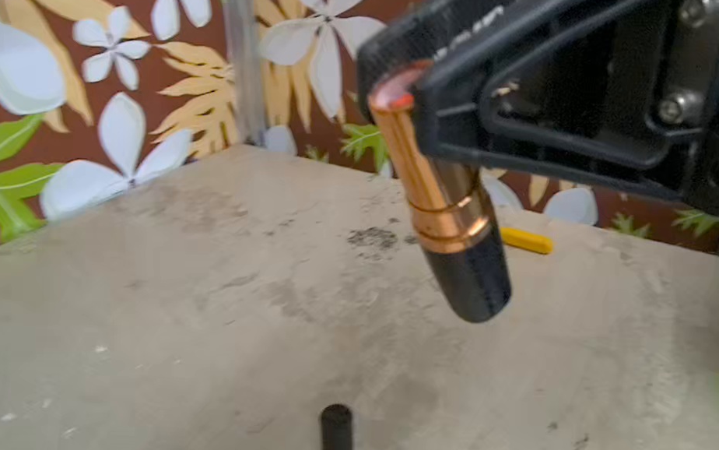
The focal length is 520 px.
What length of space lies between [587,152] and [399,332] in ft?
1.182

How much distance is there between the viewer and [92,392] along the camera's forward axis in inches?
16.28

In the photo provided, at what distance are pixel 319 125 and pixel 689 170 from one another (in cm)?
78.7

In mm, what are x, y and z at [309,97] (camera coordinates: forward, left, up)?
(868, 75, 195)

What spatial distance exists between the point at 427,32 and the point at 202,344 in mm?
394

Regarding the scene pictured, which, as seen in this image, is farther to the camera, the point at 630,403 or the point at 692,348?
the point at 692,348

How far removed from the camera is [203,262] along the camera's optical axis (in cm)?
56.2

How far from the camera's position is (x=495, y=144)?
0.103 metres

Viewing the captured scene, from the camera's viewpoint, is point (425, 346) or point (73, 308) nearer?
point (425, 346)

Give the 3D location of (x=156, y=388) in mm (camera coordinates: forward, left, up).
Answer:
(412, 145, -112)

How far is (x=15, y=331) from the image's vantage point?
0.480m

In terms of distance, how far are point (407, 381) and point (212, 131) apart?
60.1 centimetres

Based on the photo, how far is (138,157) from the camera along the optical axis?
77.7cm

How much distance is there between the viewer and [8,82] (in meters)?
0.618

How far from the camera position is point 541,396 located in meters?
0.386

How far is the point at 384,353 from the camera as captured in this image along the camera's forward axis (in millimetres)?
434

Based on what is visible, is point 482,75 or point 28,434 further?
point 28,434

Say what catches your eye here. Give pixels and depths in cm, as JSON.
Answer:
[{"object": "cap", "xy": [334, 446], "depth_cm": 31.7}, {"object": "lipstick", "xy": [440, 208], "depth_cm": 11.7}]
